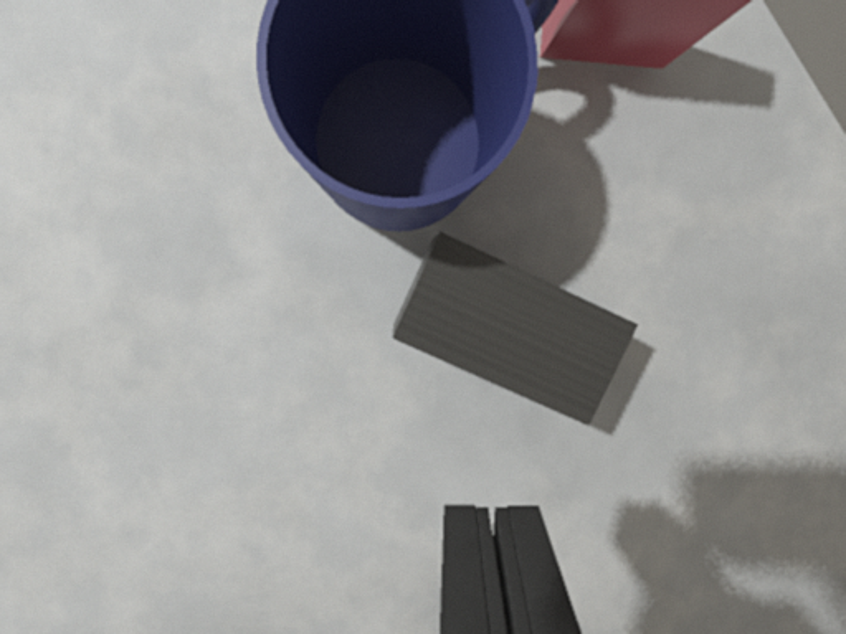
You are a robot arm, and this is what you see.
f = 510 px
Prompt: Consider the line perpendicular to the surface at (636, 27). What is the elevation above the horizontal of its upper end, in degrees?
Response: 0°

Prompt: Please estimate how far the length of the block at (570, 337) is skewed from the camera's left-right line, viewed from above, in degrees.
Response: 25°

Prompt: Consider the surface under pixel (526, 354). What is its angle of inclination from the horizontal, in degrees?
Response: 0°

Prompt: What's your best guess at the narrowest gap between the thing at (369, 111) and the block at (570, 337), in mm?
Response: 5 mm

